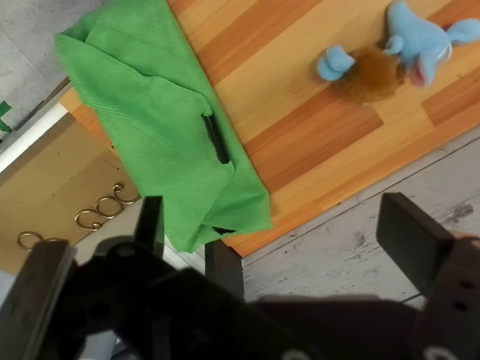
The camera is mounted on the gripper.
Input: How wide do my fingers need to spread to hold the cloth located at x=165, y=93? [meters] A rough figure will do.
Output: The cloth located at x=165, y=93: about 0.10 m.
Input: Can u tell how long the cloth located at x=165, y=93 is
[meters] A rough figure will do.
Output: It's 0.23 m long.
Input: How far is the desk located at x=265, y=17 to the toy located at x=368, y=76? [meters] A rough figure will do.
Output: Straight line: 0.09 m.
Input: So how far away from us is the toy located at x=368, y=76 in this picture? [meters] A rough figure will do.
Output: It's roughly 0.29 m from the lens.
Input: What distance separates the desk located at x=265, y=17 from the camera? [meters] A rough figure will do.
Output: About 0.30 m.
